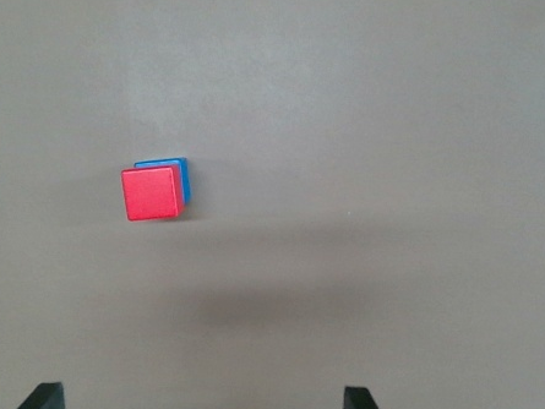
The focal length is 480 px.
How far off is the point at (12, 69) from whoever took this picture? 51 cm
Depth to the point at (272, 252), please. 56 cm
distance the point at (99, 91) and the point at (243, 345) 34 cm
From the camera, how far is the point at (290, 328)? 57 cm
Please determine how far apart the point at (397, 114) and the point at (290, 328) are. 28 cm
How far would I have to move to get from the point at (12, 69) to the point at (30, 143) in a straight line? 8 cm
